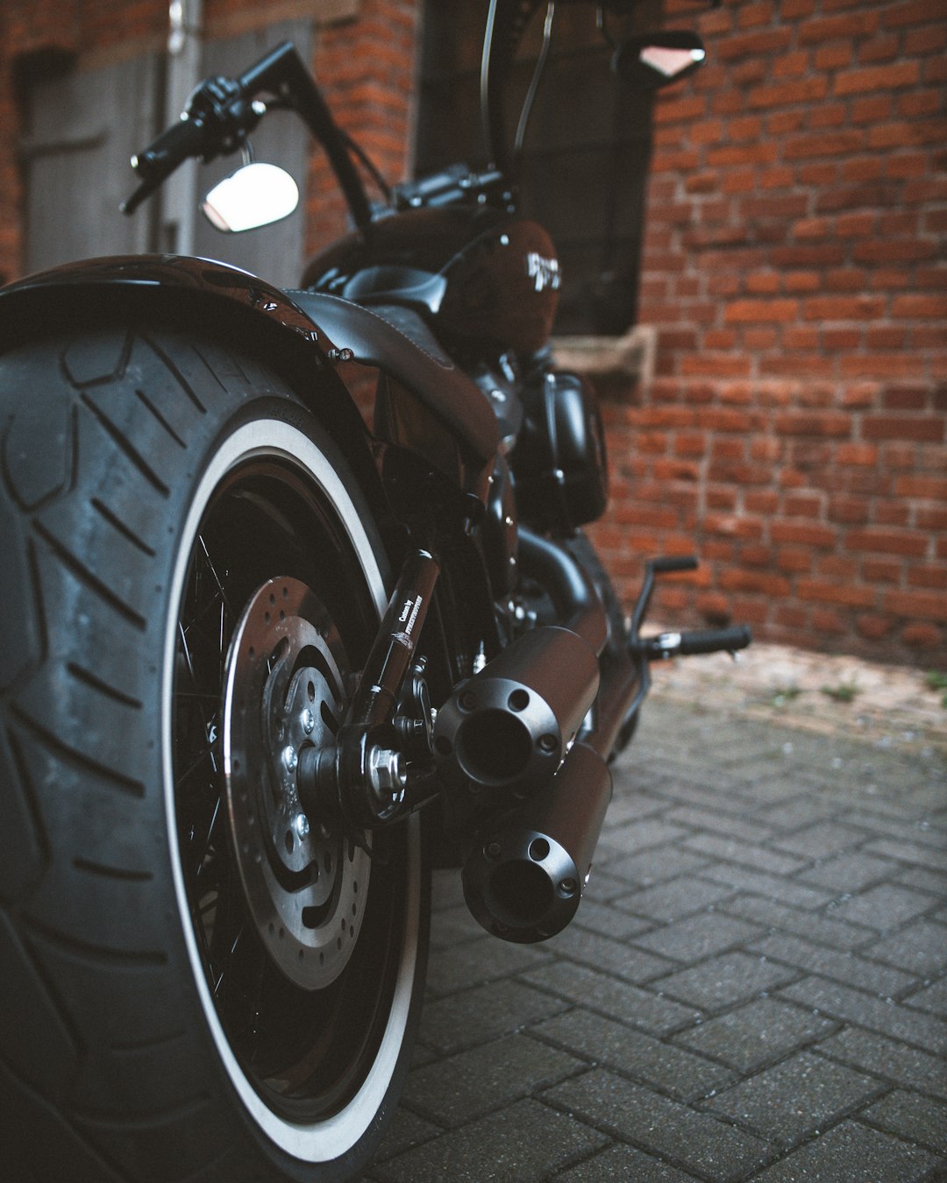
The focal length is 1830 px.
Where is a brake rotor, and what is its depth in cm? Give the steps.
Location: (266, 791)
Opposite edges: (273, 582), (308, 987)
Span in the image = sqrt((308 - 273)^2 + (987 - 582)^2) = 407 px
Real span ≈ 32.1 cm
Distance from the camera = focal length * real span / span in the image = 1830 * 32.1 / 407 = 144.3 cm
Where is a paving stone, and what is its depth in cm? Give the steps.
Location: (635, 1054)
Opposite edges: (537, 1023), (722, 1085)
Span in the image = sqrt((722 - 537)^2 + (1085 - 1023)^2) = 195 px
Real span ≈ 18.9 cm
Distance from the camera = focal length * real span / span in the image = 1830 * 18.9 / 195 = 177.4 cm
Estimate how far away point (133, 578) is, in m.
1.248
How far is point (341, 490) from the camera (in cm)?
156.0
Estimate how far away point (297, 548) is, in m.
1.560
